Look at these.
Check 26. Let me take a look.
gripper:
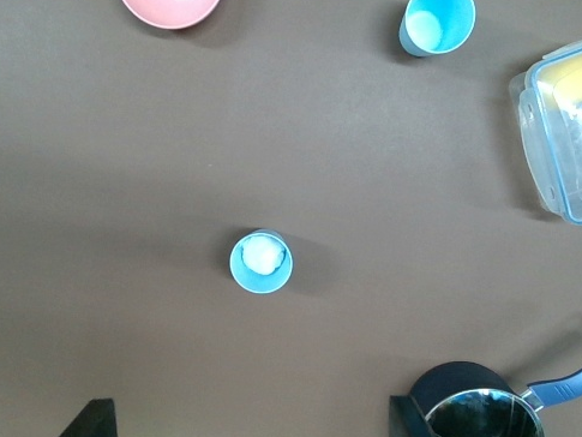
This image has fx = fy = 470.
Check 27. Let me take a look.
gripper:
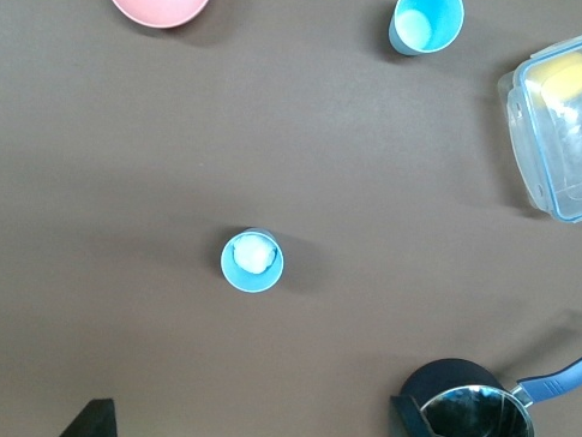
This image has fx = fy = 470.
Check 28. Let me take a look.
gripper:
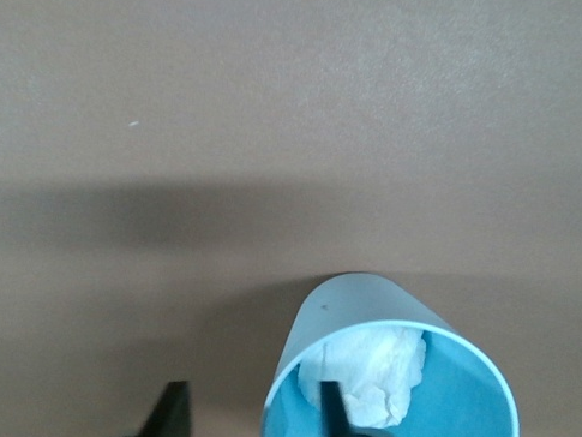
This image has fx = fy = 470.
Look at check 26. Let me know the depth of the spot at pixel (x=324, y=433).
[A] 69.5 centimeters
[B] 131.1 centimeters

A

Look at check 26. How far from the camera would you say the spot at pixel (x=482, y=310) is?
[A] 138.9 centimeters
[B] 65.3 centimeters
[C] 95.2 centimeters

B

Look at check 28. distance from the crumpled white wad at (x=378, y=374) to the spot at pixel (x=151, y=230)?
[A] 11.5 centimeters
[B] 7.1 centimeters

A

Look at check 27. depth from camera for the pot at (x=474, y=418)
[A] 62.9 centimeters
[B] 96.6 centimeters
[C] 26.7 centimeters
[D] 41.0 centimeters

A

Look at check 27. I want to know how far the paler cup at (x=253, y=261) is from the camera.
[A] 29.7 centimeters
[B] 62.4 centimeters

B

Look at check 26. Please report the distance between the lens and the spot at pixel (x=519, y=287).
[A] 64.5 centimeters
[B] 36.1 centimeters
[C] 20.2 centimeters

A

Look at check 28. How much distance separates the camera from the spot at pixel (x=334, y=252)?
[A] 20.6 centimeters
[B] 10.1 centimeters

A

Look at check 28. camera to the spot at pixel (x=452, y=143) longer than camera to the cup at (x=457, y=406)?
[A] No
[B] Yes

B

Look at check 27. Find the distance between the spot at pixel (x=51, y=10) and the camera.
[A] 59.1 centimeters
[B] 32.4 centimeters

A

